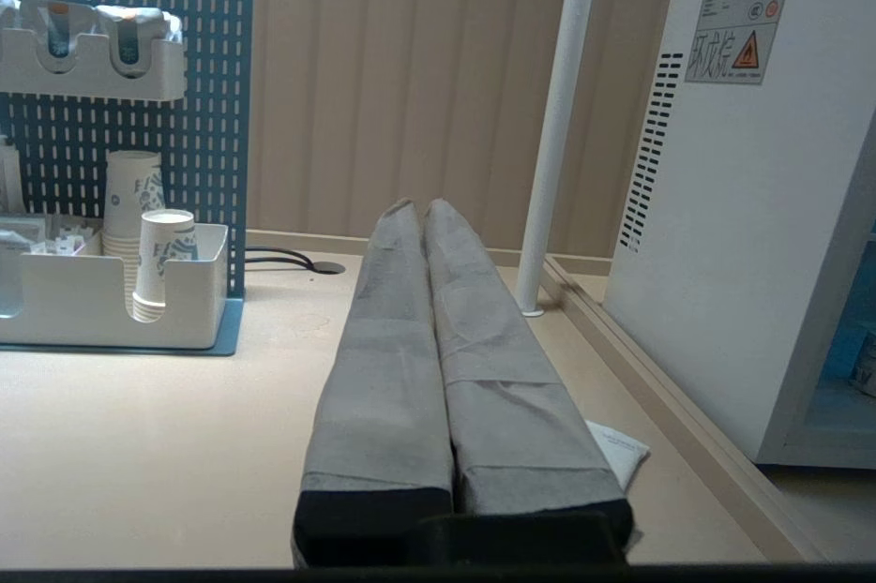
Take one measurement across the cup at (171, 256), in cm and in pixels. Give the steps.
Real span ≈ 5.4 cm
Endpoints: (139, 254), (194, 259)
Span in pixels = √((194 - 139)² + (259 - 254)²) = 55 px
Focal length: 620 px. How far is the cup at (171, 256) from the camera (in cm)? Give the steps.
Depth = focal length × real span / span in pixels = 620 × 5.4 / 55 = 60.9 cm
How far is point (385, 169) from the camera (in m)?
1.003
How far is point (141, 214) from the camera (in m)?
0.664
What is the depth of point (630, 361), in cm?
68.9
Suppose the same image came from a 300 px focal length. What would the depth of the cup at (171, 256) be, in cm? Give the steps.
Depth = focal length × real span / span in pixels = 300 × 5.4 / 55 = 29.5 cm
